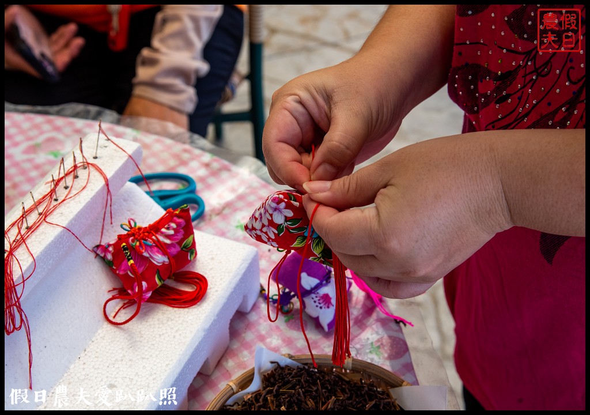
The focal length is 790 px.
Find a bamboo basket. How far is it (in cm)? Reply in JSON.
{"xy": [325, 365], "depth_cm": 61.9}
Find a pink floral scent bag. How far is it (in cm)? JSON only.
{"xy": [154, 264], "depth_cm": 63.4}
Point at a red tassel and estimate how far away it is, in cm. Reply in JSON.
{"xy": [340, 307], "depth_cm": 57.8}
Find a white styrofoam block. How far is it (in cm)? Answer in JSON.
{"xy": [63, 266], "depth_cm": 62.6}
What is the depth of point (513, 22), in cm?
55.0
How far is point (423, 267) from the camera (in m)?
0.50
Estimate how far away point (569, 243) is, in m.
0.57
